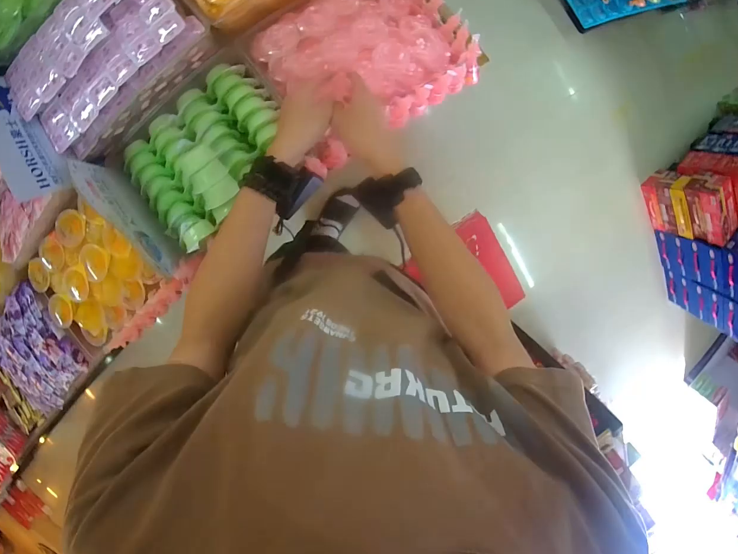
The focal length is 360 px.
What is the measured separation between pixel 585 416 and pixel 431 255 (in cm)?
22.8

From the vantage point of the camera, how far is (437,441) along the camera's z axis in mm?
210

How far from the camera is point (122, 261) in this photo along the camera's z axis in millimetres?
537

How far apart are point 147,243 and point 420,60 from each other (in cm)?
52.5

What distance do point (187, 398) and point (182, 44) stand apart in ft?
1.573

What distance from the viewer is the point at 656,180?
1.489 metres

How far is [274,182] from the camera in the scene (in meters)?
0.386

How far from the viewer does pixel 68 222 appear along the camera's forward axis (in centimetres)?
49.2

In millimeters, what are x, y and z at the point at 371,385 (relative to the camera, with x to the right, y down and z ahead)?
(2, 79, 256)

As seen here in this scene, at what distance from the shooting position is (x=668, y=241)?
5.154 feet

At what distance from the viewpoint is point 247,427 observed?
0.655ft

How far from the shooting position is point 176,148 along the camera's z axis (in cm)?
52.9

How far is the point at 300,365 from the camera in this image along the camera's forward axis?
25.5cm

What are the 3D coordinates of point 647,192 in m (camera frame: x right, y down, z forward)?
(1.502, -0.479, 1.502)

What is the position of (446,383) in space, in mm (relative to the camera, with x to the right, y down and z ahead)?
(68, 92, 301)
